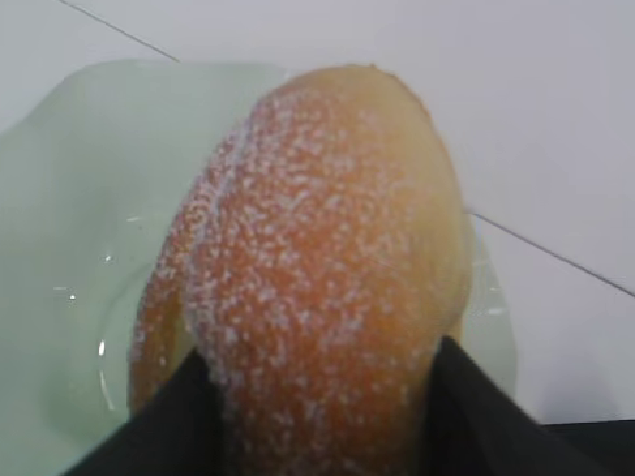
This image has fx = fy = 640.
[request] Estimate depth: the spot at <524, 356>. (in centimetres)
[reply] 31.5
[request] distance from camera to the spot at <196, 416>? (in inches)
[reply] 3.5
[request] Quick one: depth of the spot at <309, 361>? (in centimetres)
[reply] 8.6
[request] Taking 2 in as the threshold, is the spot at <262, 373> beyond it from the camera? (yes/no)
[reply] Yes.
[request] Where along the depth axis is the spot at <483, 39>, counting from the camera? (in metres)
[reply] 0.372
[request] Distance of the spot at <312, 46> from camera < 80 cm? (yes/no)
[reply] Yes.
